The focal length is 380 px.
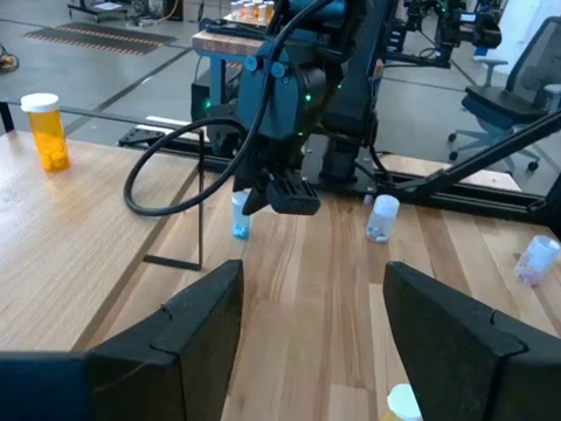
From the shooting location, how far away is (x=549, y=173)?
2576 millimetres

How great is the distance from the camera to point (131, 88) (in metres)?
3.23

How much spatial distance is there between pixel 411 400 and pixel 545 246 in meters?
0.32

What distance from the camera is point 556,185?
58.8 centimetres

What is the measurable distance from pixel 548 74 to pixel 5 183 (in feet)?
10.86

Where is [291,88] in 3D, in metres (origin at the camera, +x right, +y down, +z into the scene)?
(0.009, -0.104, 0.321)

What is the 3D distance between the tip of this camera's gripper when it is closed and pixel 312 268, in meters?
0.38

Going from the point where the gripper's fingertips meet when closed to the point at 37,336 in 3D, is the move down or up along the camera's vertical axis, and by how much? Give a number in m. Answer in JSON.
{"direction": "down", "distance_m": 0.048}

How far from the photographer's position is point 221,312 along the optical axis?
0.256 feet

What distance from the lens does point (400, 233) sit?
563 millimetres

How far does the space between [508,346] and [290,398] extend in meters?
0.32

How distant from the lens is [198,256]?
47.5 centimetres

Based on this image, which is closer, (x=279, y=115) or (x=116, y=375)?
(x=116, y=375)

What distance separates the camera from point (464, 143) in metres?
2.88

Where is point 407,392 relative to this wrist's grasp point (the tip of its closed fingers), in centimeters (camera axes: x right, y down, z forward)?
(8.5, 11.9, 17.7)

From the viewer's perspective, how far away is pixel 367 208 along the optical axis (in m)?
0.61

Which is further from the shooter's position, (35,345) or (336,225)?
(336,225)

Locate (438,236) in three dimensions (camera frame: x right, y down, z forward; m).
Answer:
(0.239, 0.040, 0.565)

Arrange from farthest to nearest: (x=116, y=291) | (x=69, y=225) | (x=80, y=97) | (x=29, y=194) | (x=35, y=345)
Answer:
(x=80, y=97) > (x=29, y=194) > (x=69, y=225) > (x=116, y=291) > (x=35, y=345)

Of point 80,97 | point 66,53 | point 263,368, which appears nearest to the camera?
point 263,368

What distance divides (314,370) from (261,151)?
218mm

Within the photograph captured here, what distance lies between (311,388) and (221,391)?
0.979 feet

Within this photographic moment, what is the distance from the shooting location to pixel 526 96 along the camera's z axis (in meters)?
2.78

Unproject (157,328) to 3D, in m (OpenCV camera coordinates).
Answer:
(-0.021, 0.020, 0.066)

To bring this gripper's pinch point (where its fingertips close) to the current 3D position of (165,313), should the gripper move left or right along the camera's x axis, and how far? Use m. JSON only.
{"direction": "left", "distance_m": 0.033}

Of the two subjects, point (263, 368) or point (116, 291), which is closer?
point (116, 291)
